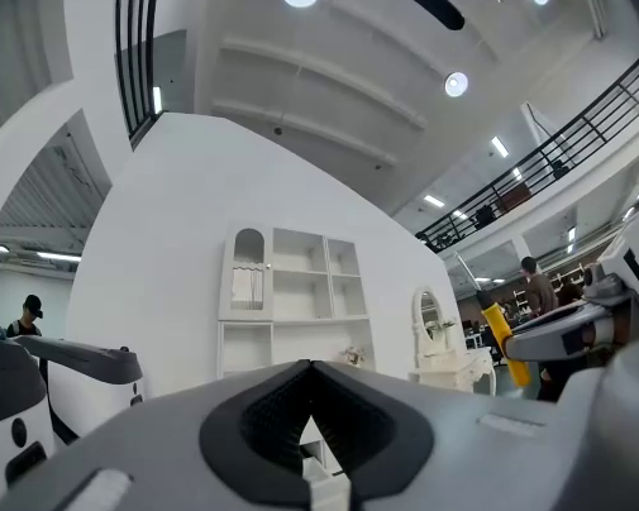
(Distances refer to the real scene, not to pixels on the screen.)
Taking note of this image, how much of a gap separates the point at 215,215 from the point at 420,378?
7.211 feet

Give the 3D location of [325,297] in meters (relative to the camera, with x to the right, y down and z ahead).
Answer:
(0.044, 0.284, 1.256)

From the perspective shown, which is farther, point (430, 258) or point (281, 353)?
point (430, 258)

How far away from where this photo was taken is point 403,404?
4.9cm

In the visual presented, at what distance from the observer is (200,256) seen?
3.818 feet

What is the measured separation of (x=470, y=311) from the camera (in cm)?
561.9

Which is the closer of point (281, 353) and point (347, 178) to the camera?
point (281, 353)

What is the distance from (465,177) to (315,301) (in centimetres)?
564.8

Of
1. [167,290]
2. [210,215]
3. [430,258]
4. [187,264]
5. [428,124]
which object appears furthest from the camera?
[428,124]

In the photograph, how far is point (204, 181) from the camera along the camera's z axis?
4.668ft

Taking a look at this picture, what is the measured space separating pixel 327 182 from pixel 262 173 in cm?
73.2

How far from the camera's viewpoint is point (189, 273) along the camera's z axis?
3.548 feet

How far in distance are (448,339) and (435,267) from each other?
1002 mm

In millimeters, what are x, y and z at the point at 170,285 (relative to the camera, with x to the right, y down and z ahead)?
(-939, 172, 998)

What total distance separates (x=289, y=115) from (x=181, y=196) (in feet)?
12.354

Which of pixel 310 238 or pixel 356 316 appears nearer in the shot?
pixel 356 316

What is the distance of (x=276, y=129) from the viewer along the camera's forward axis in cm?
391.6

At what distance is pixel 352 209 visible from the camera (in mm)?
2095

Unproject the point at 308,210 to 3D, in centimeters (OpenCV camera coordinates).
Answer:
(-10.5, -42.3, 177.4)

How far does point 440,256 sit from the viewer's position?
458.6cm

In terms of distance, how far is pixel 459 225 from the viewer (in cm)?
447.0

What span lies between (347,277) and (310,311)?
36.6cm

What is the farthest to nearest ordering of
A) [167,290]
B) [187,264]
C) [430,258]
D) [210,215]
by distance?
1. [430,258]
2. [210,215]
3. [187,264]
4. [167,290]
